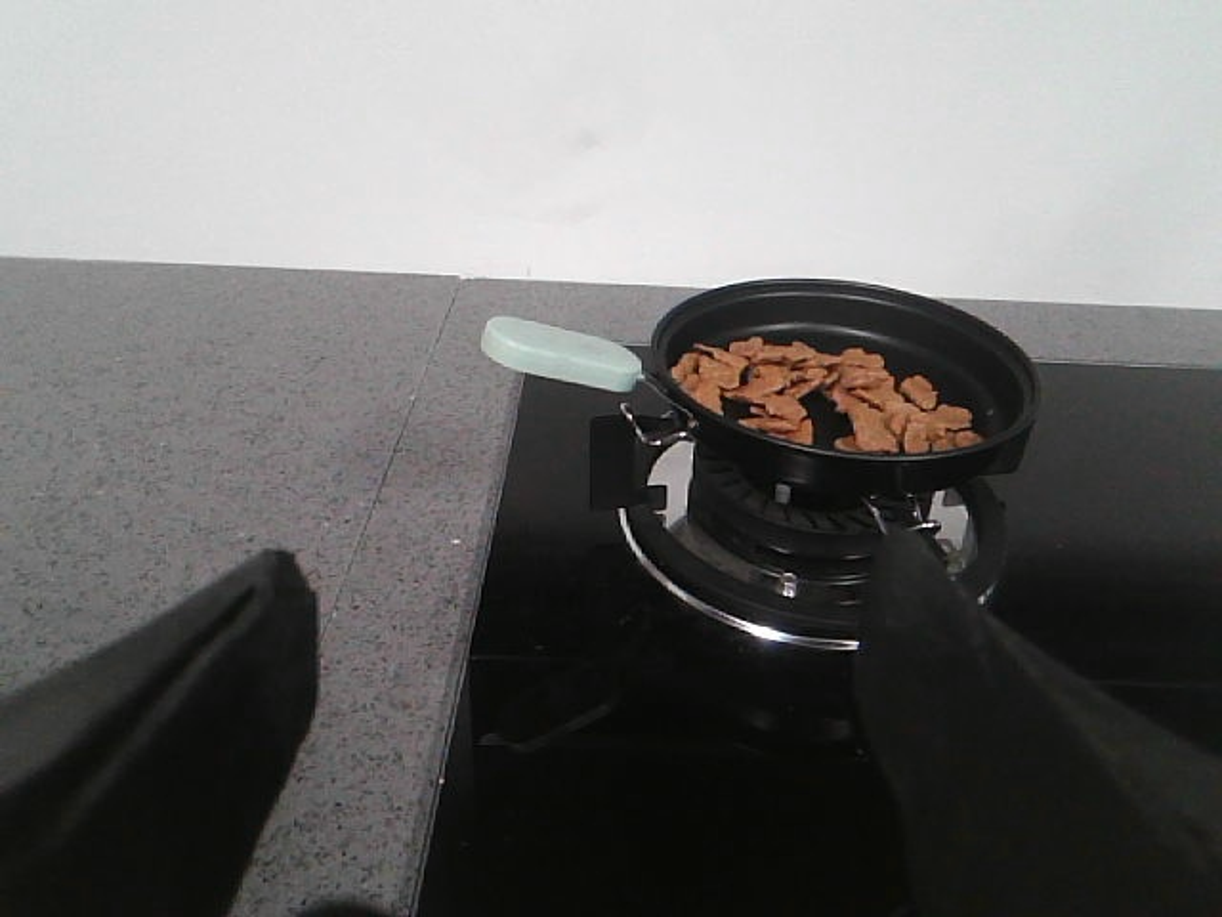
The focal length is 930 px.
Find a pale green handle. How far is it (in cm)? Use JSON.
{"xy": [537, 348], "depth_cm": 34.8}
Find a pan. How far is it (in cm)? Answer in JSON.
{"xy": [978, 367], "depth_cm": 43.9}
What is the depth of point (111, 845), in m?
0.071
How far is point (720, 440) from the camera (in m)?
0.373
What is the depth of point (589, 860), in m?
0.302
